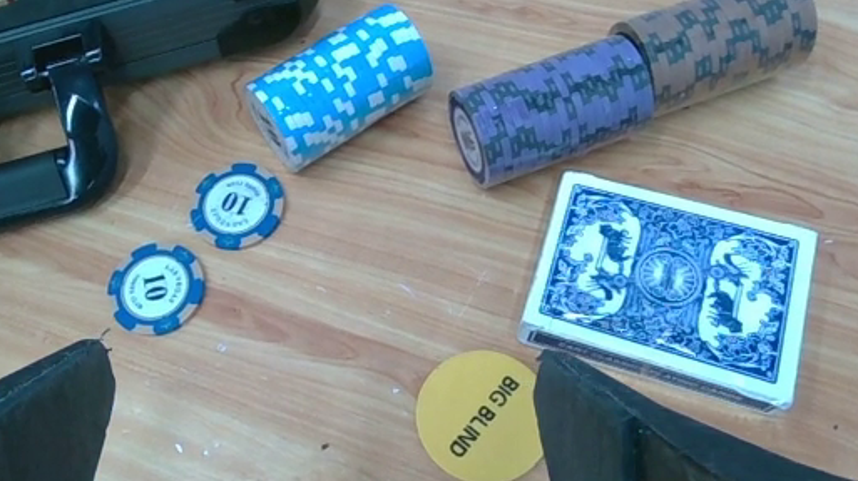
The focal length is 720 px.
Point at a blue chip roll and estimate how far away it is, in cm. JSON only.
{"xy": [338, 86], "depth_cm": 27.7}
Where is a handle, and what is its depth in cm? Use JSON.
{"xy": [39, 186], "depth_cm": 29.3}
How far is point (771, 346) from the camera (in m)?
0.237
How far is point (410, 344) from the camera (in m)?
0.271
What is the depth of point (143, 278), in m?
0.291
